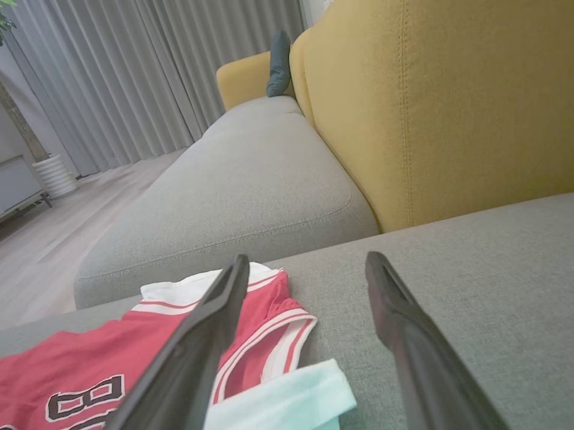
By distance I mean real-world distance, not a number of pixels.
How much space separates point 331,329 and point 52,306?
1337mm

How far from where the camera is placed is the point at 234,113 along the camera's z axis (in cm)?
187.6

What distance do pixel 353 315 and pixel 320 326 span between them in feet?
0.083

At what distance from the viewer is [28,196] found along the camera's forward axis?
254.7 centimetres

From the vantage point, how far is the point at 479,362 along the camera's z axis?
0.153m

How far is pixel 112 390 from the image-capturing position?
0.665 feet

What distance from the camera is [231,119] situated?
163.8 centimetres

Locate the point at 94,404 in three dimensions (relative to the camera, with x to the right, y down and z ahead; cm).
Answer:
(-13.4, 13.1, 19.6)

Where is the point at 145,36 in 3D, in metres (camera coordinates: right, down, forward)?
(-1.415, -1.788, 3.133)

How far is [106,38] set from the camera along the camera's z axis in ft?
10.226

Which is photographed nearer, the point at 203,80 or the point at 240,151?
the point at 240,151

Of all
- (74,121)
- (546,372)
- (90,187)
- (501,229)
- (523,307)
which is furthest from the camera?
(74,121)

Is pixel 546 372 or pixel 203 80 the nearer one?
pixel 546 372

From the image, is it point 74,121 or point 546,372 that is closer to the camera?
point 546,372

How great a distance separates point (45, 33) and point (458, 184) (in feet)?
13.582

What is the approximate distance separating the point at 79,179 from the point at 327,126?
12.459 ft

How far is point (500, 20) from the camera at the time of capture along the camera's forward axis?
30.3cm

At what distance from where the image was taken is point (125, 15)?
10.007 feet

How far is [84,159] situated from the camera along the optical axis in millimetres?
3594

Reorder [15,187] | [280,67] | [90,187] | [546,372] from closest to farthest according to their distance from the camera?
[546,372] → [280,67] → [15,187] → [90,187]

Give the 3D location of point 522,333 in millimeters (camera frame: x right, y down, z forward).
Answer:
(142, 71, 162)

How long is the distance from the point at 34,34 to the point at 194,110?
164.4cm

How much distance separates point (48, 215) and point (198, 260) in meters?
2.698
